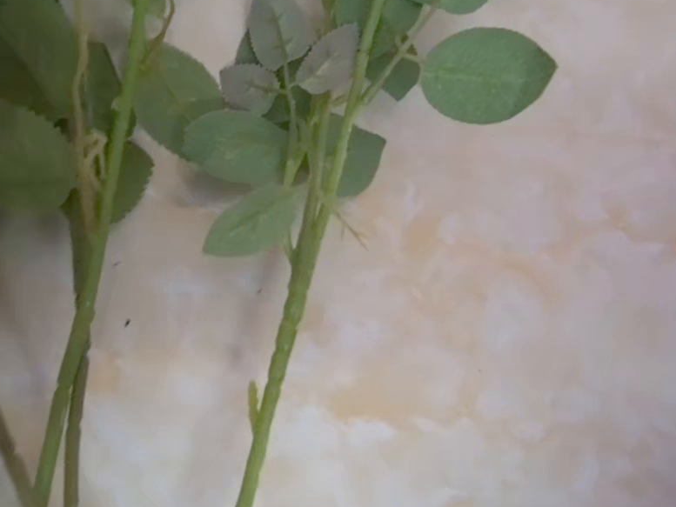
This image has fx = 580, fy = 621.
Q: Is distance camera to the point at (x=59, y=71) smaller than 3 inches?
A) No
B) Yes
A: A) No
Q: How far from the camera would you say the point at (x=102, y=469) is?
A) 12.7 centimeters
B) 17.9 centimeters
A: B) 17.9 centimeters
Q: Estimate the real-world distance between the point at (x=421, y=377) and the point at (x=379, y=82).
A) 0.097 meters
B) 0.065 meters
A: A) 0.097 meters
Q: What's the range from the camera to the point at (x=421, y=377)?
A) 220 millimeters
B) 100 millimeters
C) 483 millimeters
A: A) 220 millimeters
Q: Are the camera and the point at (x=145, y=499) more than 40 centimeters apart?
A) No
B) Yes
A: A) No
